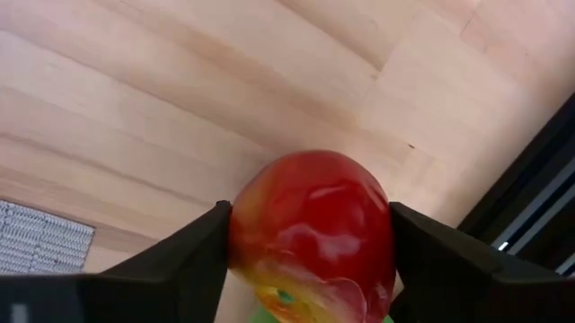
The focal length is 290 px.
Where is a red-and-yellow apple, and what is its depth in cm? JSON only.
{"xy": [310, 228], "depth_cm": 8.1}
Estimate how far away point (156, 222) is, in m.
0.135
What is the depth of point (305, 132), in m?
0.130
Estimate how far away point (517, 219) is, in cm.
15.3
